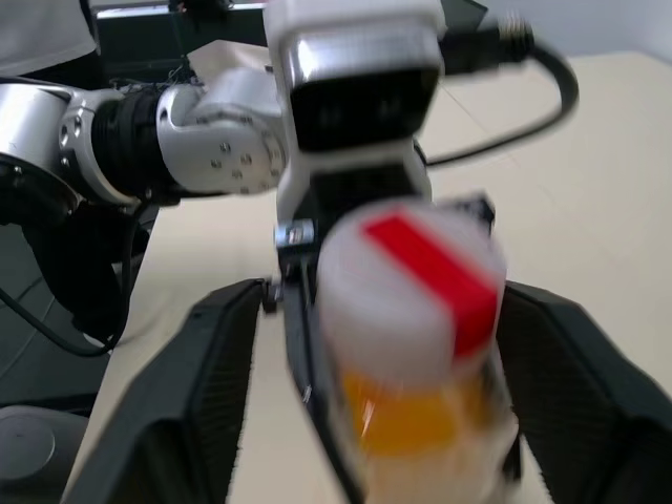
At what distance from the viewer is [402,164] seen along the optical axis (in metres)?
0.149

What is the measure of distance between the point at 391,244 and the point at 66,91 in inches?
10.05

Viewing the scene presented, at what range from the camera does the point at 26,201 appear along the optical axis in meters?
0.238

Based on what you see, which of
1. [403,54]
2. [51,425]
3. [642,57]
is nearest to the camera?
[403,54]

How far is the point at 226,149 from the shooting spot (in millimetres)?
225

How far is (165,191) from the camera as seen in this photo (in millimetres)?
252

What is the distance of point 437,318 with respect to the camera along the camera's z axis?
8.0 centimetres

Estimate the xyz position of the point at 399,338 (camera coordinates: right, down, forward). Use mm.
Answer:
(13, 17, 80)

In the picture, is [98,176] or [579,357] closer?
[579,357]

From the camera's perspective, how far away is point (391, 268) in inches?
3.47

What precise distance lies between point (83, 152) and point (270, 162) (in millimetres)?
106

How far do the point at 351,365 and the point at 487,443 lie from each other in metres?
0.042

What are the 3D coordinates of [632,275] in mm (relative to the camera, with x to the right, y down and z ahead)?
(235, 19, 319)

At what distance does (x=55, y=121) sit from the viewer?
0.243 m

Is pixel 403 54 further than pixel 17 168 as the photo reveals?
No

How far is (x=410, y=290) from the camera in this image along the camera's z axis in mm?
84

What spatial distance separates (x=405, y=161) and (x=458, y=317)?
82 millimetres

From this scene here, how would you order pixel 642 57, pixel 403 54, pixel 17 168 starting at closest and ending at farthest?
pixel 403 54
pixel 17 168
pixel 642 57

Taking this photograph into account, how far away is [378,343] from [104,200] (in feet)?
0.773

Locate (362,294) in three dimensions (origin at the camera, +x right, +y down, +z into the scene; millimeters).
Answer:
(6, 9, 84)

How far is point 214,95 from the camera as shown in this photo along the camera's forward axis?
0.225 metres
